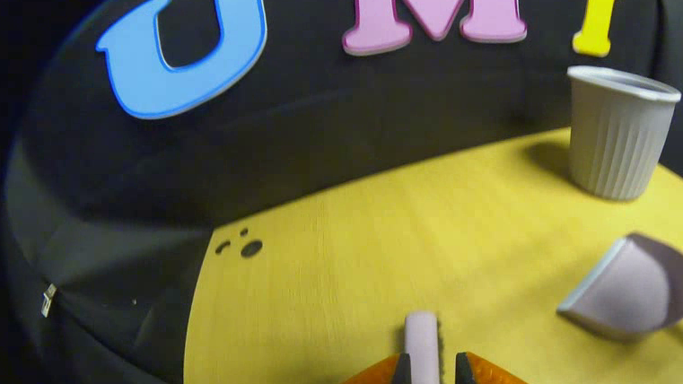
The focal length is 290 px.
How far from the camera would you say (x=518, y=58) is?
1.377ft

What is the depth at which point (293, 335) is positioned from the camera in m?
0.34

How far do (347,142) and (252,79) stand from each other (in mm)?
218

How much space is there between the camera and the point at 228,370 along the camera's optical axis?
1.009ft

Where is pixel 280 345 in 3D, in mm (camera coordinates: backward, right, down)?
(-326, -95, 221)

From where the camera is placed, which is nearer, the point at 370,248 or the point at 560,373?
the point at 560,373

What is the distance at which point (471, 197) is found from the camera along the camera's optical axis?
45.8 cm

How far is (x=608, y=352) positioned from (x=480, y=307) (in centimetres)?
17.1

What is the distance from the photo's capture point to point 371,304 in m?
0.34

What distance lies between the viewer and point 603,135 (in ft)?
0.98

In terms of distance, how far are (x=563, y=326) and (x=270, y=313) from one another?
388 mm

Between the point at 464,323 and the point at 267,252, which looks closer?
the point at 464,323

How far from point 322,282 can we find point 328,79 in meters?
0.35

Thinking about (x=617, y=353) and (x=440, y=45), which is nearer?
(x=617, y=353)

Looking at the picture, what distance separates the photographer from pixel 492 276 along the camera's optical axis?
31.1 centimetres

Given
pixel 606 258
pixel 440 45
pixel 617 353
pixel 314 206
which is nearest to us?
pixel 617 353

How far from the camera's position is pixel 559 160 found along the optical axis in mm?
477

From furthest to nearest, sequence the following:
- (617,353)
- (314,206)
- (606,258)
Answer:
(314,206) → (606,258) → (617,353)

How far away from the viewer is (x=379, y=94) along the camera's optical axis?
0.46 m

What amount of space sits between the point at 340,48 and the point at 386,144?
0.739ft

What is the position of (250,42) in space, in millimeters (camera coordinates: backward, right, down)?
(-369, -156, -256)

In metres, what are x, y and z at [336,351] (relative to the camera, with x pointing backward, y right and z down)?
(-0.297, -0.019, 0.213)

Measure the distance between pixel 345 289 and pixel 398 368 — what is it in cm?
27.3
